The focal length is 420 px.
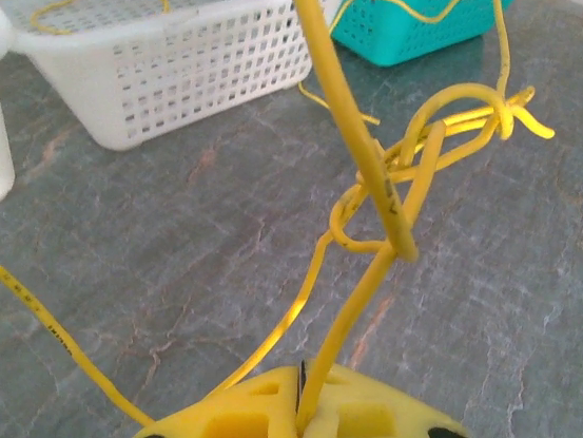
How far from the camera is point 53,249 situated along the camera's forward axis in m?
0.25

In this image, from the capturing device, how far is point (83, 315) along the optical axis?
0.23 m

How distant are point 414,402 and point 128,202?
0.820ft

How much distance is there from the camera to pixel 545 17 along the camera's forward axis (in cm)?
53.7

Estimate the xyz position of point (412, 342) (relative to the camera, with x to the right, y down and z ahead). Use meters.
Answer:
(0.068, 0.069, 0.228)

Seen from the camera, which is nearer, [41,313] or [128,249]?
[41,313]

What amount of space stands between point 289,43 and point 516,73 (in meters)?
0.27

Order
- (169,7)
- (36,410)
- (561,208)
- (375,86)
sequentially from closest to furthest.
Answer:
(36,410) < (561,208) < (375,86) < (169,7)

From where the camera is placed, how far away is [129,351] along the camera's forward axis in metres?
0.21

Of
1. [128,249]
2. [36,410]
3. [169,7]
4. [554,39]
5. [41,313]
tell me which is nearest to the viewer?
[36,410]

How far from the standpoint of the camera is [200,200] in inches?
11.24

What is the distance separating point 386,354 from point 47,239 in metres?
0.21

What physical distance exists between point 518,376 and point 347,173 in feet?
0.57

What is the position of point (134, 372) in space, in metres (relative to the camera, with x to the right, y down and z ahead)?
(-0.079, 0.077, 0.207)

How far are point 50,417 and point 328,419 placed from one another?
18.3cm

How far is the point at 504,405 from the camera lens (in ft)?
0.68

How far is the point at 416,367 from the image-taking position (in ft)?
0.72

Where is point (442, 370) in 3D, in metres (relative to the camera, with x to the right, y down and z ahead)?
(0.081, 0.082, 0.218)

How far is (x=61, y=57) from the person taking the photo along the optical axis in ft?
0.68

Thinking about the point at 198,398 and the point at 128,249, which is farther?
the point at 128,249

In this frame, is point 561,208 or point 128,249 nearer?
point 128,249

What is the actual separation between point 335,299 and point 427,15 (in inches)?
10.67

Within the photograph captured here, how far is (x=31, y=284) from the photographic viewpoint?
0.770 ft
